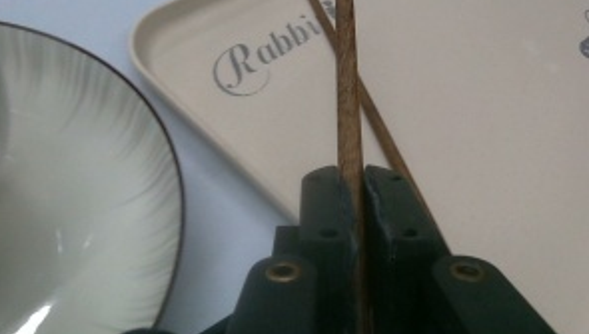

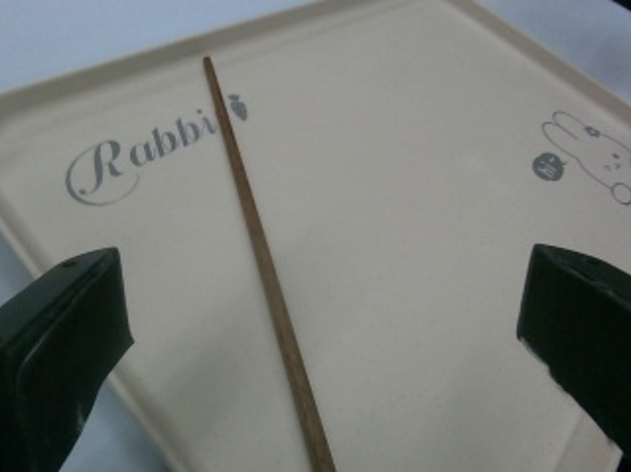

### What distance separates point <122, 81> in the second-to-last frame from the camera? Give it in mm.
174 mm.

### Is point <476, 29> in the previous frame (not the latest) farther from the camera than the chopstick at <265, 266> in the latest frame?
Yes.

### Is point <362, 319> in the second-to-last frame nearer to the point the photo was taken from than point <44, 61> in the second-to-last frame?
Yes.

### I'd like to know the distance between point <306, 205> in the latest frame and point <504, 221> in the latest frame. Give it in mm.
109 mm.

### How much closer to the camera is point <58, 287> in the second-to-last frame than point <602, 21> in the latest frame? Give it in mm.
293 mm.

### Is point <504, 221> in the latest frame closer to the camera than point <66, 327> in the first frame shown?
No.

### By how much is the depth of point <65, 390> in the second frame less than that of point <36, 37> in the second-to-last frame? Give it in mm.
116 mm.

